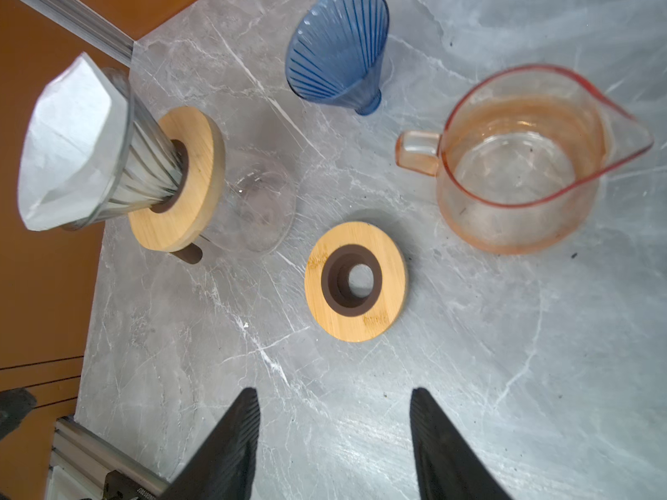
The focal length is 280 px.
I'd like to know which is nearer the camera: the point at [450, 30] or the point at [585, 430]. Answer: point at [585, 430]
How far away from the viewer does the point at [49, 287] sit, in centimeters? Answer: 53.3
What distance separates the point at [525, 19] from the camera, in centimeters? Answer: 22.8
